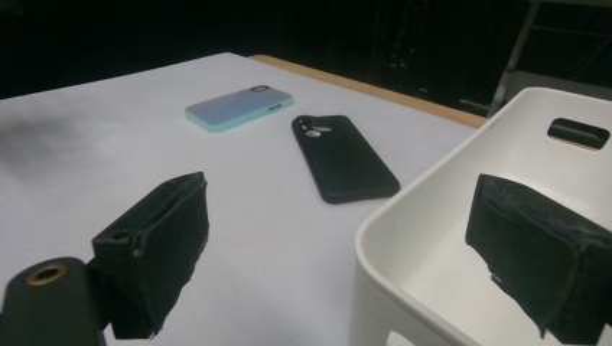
From the viewpoint of this photo, the point at <436, 214> is 20.4 centimetres away.
Between the black phone at <344, 160> and the point at <260, 257>, the one that comes first in depth is the point at <260, 257>.
The range from the camera to the pastel blue-to-pink phone at <238, 108> is 42.6 centimetres.
Along the camera's viewing axis, the point at <432, 88> is 189.6 centimetres out.
A string stretched from the black phone at <344, 160> to the long white bin at <435, 250> would measure 12.9 centimetres.
Straight-line distance, the pastel blue-to-pink phone at <238, 108> to the point at <260, 257>: 25.0 centimetres.
The distance between the lens and the long white bin at <435, 250> is 23.5 centimetres.
